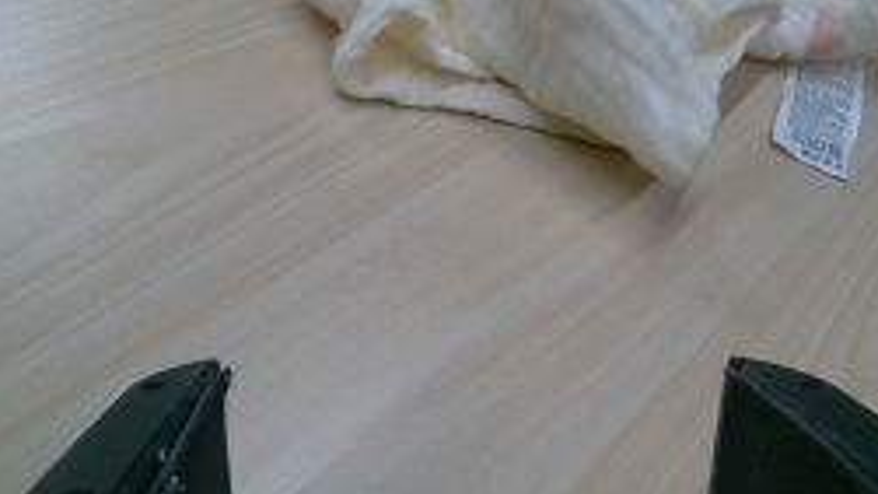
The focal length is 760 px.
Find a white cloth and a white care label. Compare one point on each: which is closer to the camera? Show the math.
White cloth: at (575, 36), depth ≈ 20.9 cm
White care label: at (816, 120), depth ≈ 26.6 cm
Comparison: 20.9 < 26.6
Closer: white cloth
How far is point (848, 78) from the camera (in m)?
0.288
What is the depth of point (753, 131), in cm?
25.5
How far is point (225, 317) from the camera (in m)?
0.172
